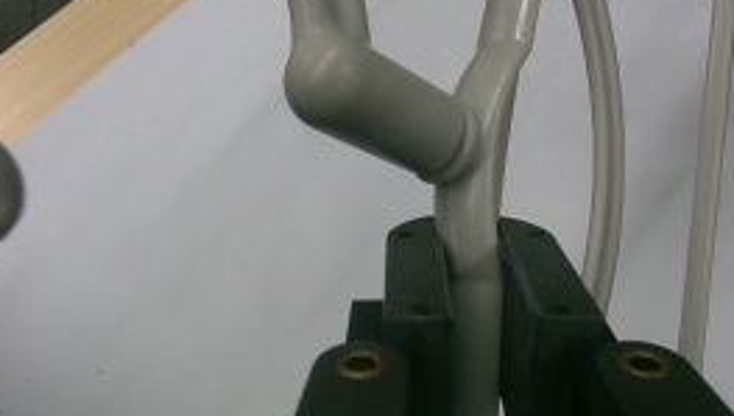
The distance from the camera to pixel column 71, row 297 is 34.0 centimetres.
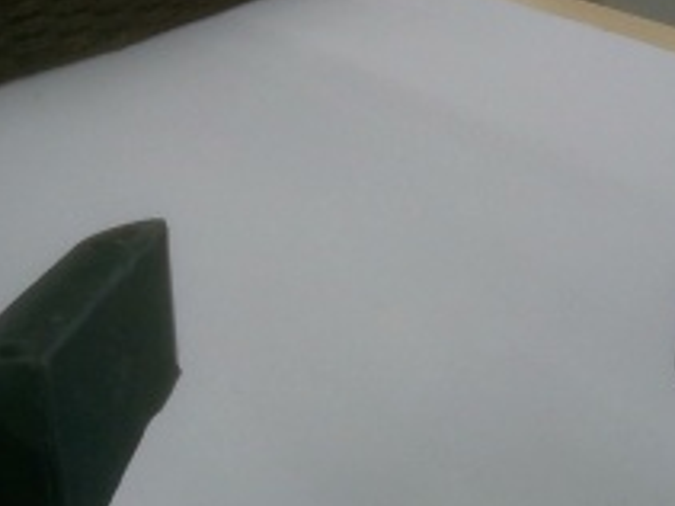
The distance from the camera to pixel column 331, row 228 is 29.6 centimetres.
